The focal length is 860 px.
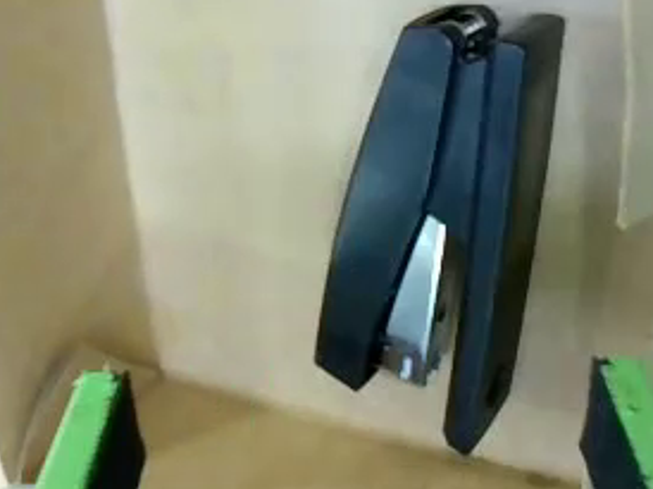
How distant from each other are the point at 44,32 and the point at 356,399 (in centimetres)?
15.7

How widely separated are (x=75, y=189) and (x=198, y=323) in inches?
2.70

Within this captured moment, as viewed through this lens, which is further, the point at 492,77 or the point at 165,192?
the point at 165,192

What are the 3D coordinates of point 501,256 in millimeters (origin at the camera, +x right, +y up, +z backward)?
(44, -3, -215)

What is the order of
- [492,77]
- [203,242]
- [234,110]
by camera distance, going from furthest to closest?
1. [203,242]
2. [234,110]
3. [492,77]

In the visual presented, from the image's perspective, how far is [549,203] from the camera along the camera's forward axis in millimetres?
231

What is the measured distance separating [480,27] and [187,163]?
0.391 feet

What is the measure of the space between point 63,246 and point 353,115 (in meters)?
0.11

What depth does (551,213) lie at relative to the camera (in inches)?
9.12

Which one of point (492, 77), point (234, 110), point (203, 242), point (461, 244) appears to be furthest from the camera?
point (203, 242)

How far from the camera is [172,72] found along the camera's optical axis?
0.885 feet

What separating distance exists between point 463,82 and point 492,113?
0.01m

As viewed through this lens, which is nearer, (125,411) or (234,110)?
(125,411)

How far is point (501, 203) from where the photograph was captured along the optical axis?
0.21 m

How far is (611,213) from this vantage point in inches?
8.80

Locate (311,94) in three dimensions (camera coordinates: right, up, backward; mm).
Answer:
(-4, 44, -250)

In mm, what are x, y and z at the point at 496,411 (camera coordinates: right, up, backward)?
(50, -49, -248)

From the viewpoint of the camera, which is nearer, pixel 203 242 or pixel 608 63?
pixel 608 63

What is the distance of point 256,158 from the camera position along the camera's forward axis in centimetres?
26.9

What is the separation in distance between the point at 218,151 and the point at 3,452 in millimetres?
121

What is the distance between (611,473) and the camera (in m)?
0.12

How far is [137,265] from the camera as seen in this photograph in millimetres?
311

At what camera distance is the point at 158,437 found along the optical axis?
0.30 m
